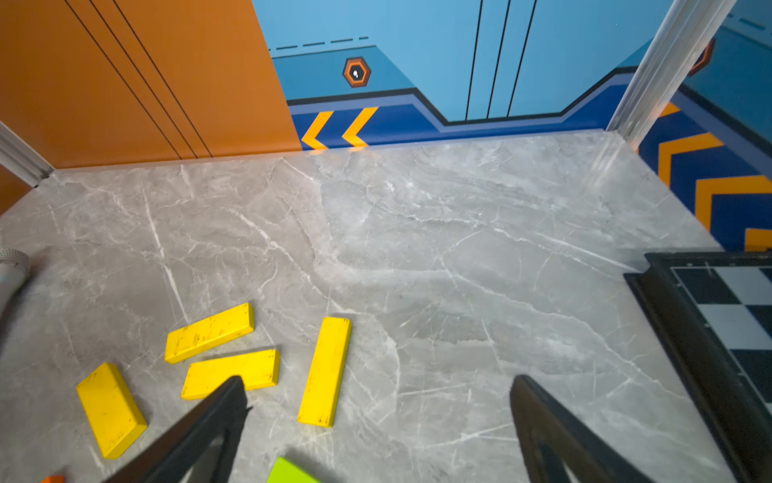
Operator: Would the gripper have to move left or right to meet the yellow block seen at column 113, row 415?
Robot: left
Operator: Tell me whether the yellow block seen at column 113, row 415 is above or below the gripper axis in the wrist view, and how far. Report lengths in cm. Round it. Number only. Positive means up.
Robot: -17
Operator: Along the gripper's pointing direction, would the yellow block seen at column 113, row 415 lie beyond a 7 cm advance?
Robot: yes
